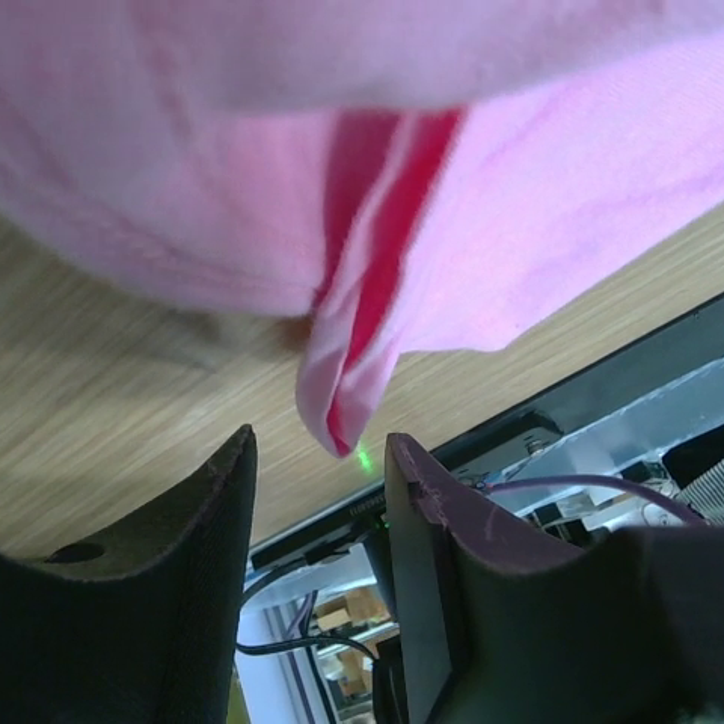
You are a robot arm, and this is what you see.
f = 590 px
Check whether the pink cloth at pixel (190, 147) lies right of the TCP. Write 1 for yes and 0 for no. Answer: 0
